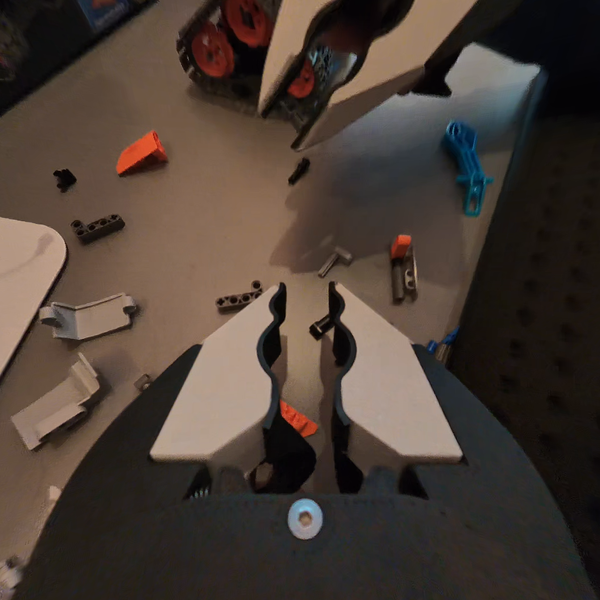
[request] point (388, 101) further than 20 cm from cam
[reply] Yes.
[request] Has point (433, 462) got more than 3 cm of space between it and the camera?
[reply] Yes.
[request] From this vantage point, how far off is point (77, 369)?
[reply] Approximately 16.7 cm.
[request] In this picture, how far from the camera is point (353, 406)?
[reply] Approximately 7.1 cm.
[request] Which object has the greater depth, point (441, 326) or point (522, 453)?
[reply] Point (441, 326).
[request] distance camera point (96, 326)
[reply] Approximately 18.6 cm.
